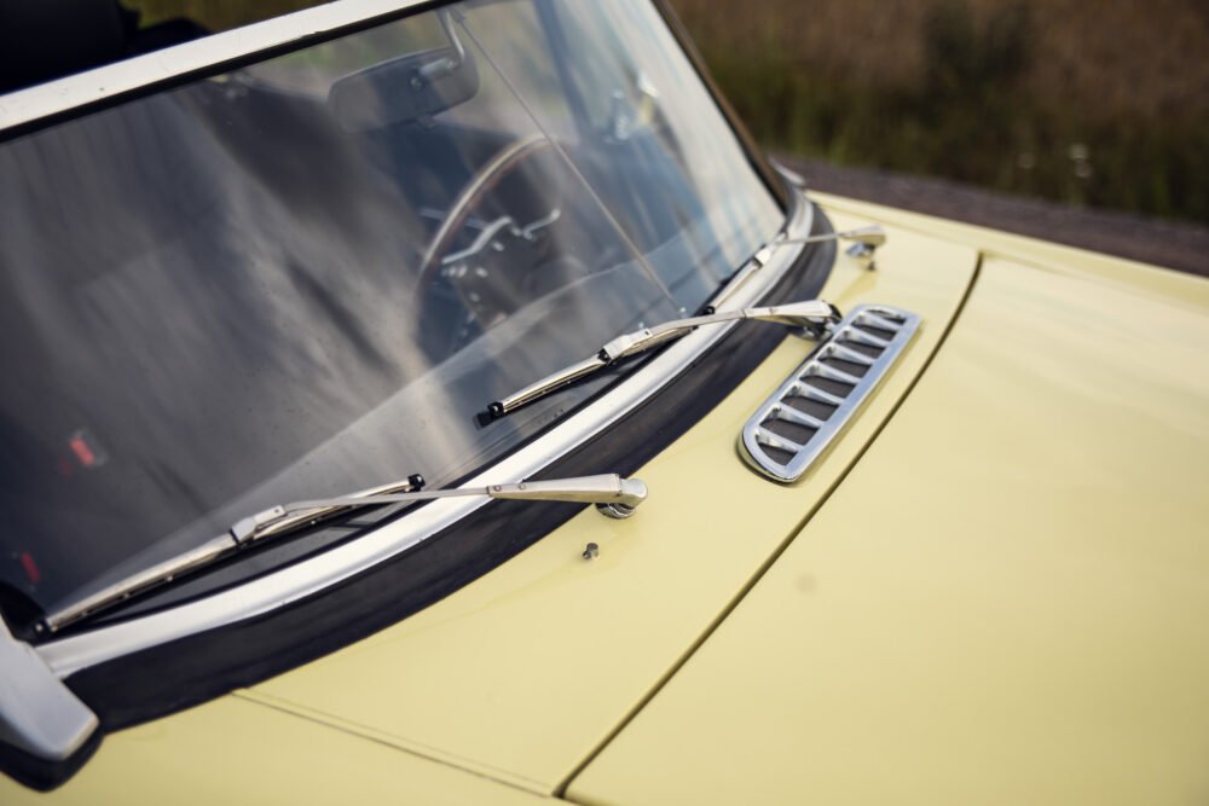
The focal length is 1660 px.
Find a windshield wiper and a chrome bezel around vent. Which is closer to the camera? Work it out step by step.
Windshield wiper: at (324, 508), depth ≈ 122.0 cm
Chrome bezel around vent: at (834, 399), depth ≈ 142.8 cm
Comparison: 122.0 < 142.8
Answer: windshield wiper
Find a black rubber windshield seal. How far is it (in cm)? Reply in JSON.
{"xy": [443, 551], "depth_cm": 124.8}
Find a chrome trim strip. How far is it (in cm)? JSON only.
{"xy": [429, 514], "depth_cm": 126.0}
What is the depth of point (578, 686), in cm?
116.9
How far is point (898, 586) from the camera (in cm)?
124.8
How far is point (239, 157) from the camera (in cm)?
135.3
